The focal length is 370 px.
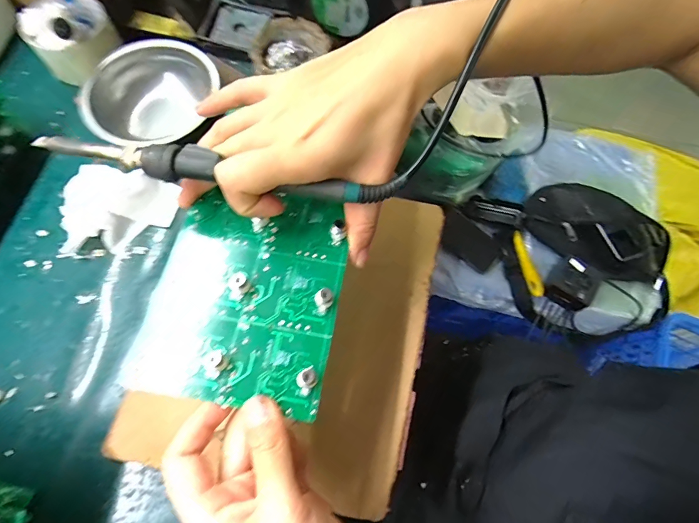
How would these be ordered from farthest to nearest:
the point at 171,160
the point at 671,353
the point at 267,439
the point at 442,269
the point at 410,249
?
the point at 671,353 > the point at 442,269 > the point at 410,249 > the point at 171,160 > the point at 267,439

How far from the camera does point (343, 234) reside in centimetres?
23.2

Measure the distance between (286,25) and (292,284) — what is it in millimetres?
343

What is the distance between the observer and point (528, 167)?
2.679ft

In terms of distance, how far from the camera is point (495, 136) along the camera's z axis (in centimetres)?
78.9

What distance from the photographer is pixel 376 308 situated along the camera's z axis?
1.086 feet

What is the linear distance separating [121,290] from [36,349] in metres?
0.079

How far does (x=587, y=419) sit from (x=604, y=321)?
586 millimetres

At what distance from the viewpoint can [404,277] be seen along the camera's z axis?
0.328 m

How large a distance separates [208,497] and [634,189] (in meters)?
0.986

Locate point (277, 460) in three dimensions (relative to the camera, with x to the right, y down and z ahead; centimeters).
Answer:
(-3.4, 9.5, 17.8)

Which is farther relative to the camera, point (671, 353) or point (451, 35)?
point (671, 353)

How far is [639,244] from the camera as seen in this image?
2.453 feet

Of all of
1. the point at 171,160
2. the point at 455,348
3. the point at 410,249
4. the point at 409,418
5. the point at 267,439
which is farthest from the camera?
the point at 455,348

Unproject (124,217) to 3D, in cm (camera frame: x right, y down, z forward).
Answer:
(-21.2, -4.2, 35.2)

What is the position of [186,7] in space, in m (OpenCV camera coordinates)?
(-0.177, -0.276, 0.406)

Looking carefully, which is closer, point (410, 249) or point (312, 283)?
point (312, 283)

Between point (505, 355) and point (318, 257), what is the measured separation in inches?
14.78

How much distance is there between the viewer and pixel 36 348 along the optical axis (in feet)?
1.034

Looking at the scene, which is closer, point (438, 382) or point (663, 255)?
point (438, 382)

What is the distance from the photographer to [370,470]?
0.895ft

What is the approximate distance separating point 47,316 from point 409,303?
31.4cm

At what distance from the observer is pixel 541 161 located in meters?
0.839
